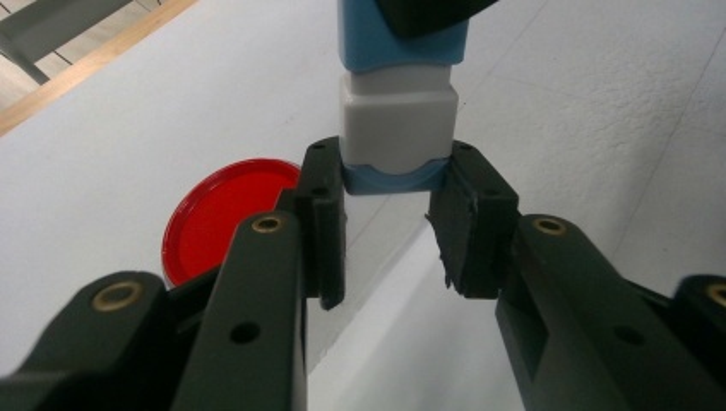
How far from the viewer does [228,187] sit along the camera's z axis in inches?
7.36

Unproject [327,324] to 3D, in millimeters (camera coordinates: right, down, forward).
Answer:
(-14, 48, 150)

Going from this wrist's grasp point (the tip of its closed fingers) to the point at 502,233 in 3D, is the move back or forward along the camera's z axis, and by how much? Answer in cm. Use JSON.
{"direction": "back", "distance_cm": 2.3}

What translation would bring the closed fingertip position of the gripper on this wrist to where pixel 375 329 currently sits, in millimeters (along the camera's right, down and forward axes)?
(0, 53, 37)

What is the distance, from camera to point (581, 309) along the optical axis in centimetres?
5.8

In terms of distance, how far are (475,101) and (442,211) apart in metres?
0.122

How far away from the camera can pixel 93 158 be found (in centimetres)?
24.6

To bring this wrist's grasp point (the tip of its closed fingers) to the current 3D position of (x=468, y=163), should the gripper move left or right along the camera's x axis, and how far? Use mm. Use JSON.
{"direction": "right", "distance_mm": 23}

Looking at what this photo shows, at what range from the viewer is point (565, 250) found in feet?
0.236

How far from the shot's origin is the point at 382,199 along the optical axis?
180mm

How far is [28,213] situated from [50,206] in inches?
0.59

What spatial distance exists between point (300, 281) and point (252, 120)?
0.622ft

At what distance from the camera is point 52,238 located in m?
0.211

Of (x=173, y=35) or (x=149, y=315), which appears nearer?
(x=149, y=315)

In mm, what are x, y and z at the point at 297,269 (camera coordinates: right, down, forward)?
(-12, 11, 66)

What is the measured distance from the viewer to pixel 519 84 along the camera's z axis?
20.5cm

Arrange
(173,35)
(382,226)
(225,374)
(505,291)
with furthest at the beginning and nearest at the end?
(173,35)
(382,226)
(505,291)
(225,374)

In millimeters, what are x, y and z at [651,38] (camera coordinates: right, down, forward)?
(160, -93, 205)

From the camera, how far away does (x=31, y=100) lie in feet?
1.150

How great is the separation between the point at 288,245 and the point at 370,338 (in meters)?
0.086

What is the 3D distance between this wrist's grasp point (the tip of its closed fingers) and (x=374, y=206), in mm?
71

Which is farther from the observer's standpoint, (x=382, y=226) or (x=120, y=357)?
(x=382, y=226)

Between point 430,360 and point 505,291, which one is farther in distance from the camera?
point 430,360

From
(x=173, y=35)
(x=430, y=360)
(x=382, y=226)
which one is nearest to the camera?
(x=430, y=360)

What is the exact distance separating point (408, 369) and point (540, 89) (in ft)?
0.523

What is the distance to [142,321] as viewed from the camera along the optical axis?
55mm

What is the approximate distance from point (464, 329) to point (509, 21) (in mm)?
202
